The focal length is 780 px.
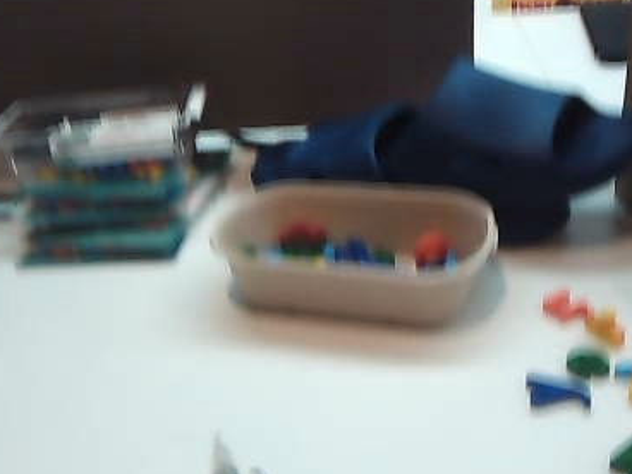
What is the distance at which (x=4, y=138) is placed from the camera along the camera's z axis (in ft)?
2.096

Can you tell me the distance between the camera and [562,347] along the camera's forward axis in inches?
18.54

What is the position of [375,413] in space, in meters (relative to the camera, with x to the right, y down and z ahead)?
(0.033, 0.096, 0.436)

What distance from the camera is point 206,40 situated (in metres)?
0.727

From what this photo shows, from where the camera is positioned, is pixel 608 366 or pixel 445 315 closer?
pixel 608 366

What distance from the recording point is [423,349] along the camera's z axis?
0.481 meters

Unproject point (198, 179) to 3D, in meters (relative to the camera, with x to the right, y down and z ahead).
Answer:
(-0.105, -0.052, 0.696)

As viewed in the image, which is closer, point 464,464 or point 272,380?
point 464,464

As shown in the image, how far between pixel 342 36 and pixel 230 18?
0.105 meters

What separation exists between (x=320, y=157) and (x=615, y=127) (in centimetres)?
22.3

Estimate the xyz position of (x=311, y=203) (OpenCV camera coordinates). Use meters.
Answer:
(-0.003, -0.025, 0.582)

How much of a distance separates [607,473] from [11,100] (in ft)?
2.114

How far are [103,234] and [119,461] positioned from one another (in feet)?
0.792

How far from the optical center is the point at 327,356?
0.485m

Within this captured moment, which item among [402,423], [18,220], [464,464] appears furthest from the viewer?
[18,220]

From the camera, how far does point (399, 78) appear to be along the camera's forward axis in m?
0.731

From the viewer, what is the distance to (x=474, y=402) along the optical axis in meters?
0.437

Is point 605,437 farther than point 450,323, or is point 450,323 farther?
point 450,323

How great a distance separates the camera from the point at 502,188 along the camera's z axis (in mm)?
548

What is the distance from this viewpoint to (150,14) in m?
0.720

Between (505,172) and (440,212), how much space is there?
53 millimetres

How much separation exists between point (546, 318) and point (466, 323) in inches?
1.99

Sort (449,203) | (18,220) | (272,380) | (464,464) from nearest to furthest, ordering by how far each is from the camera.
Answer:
1. (464,464)
2. (272,380)
3. (449,203)
4. (18,220)
